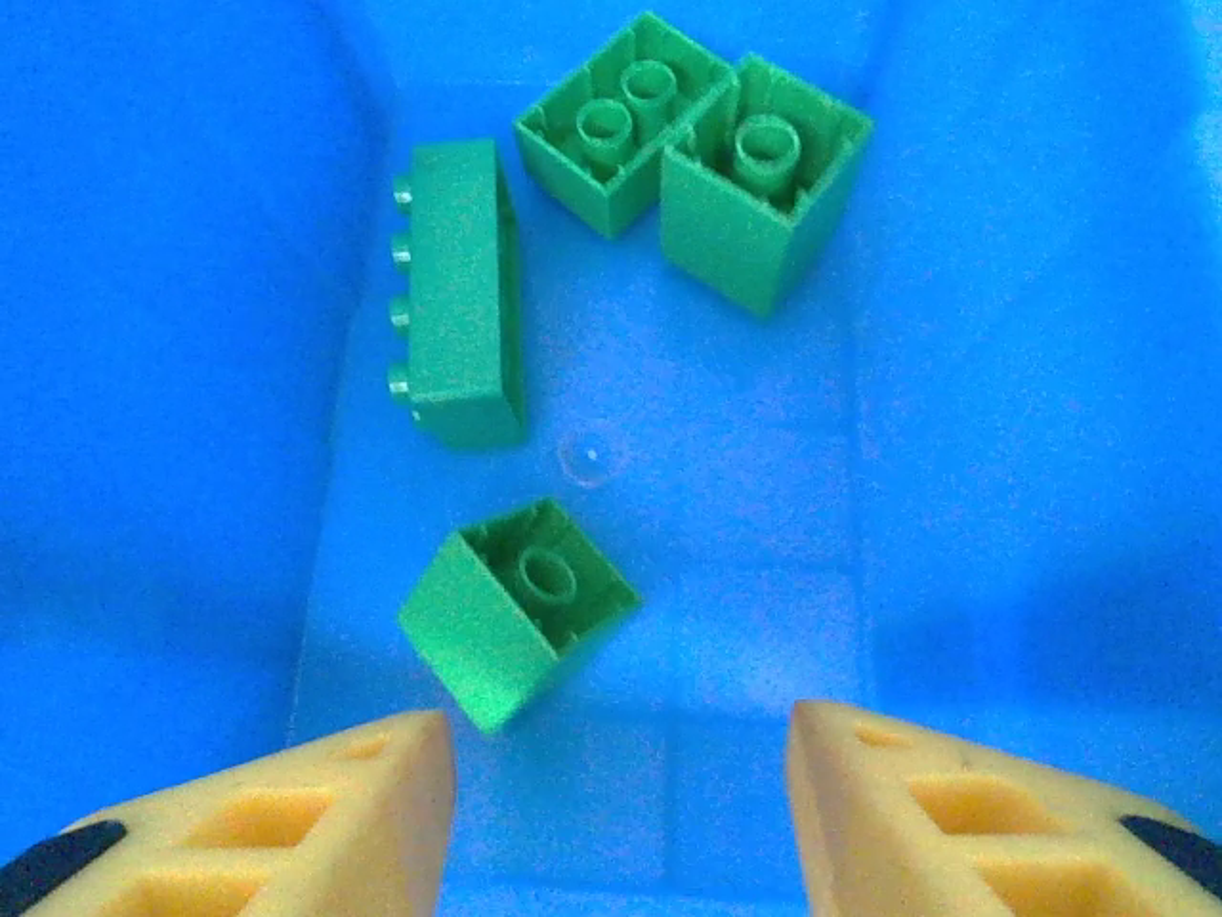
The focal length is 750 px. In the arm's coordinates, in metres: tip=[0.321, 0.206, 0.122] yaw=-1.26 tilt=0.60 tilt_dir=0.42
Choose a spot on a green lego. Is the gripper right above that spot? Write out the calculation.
Green lego: pixel (461, 381)
Going straight down, the gripper lands at: (645, 668)
Gap right in the image ≈ -0.035 m
Gap up in the image ≈ 0.061 m
Image right, in the arm's axes = (cos(yaw), sin(yaw)) = (cos(-1.26), sin(-1.26)) = (0.306, -0.952)
Image up, in the arm's axes = (-sin(yaw), cos(yaw)) = (0.952, 0.306)
Move = gap right × image right + gap up × image up = -0.035 × (0.306, -0.952) + 0.061 × (0.952, 0.306) = (0.047, 0.052) m
Goal = tip + move = (0.321, 0.206) + (0.047, 0.052) = (0.368, 0.258) m
Distance to move = √(0.047² + 0.052²) = 0.070 m
Lined up (within 0.02 m)? 0.070 ≥ 0.02, so no
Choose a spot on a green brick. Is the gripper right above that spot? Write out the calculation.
Green brick: pixel (760, 170)
Going straight down, the gripper lands at: (645, 668)
Gap right in the image ≈ 0.028 m
Gap up in the image ≈ 0.102 m
Image right, in the arm's axes = (cos(yaw), sin(yaw)) = (cos(-1.26), sin(-1.26)) = (0.306, -0.952)
Image up, in the arm's axes = (-sin(yaw), cos(yaw)) = (0.952, 0.306)
Move = gap right × image right + gap up × image up = 0.028 × (0.306, -0.952) + 0.102 × (0.952, 0.306) = (0.106, 0.005) m
Goal = tip + move = (0.321, 0.206) + (0.106, 0.005) = (0.427, 0.211) m
Distance to move = √(0.106² + 0.005²) = 0.106 m
Lined up (within 0.02 m)? 0.106 ≥ 0.02, so no
